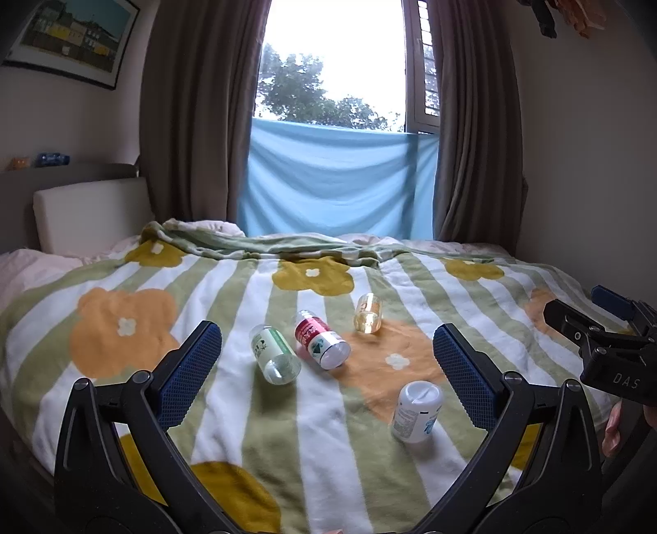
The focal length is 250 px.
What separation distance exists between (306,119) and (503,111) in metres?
1.164

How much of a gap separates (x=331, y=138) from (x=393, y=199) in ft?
1.570

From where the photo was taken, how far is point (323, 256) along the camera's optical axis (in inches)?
34.63

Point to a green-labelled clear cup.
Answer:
(274, 354)

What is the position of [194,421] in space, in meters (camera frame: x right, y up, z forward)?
(-0.196, -0.242, 0.276)

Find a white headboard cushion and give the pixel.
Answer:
[88, 214]

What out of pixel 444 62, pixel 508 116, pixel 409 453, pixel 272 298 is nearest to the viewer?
pixel 409 453

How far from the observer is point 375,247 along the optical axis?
0.956m

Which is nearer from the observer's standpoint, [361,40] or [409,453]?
[409,453]

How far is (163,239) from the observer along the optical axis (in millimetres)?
777

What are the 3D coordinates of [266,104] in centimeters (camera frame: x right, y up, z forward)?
(-31.9, 78.7, 111.9)

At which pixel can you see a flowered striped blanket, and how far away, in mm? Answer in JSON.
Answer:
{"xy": [122, 296], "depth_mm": 476}

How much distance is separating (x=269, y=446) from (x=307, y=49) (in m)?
1.567

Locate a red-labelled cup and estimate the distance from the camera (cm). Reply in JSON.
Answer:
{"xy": [322, 345], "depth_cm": 42.1}

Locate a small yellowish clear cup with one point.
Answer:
(368,313)

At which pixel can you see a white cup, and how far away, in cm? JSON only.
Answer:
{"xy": [417, 410], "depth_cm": 25.7}

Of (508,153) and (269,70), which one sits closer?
(269,70)

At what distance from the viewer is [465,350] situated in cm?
8.3

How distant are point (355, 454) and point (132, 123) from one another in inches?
55.30

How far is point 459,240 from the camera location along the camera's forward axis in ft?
4.502

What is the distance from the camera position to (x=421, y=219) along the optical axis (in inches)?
56.58

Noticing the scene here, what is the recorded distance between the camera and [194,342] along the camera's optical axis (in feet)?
0.283

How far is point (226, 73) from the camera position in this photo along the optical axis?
808 millimetres
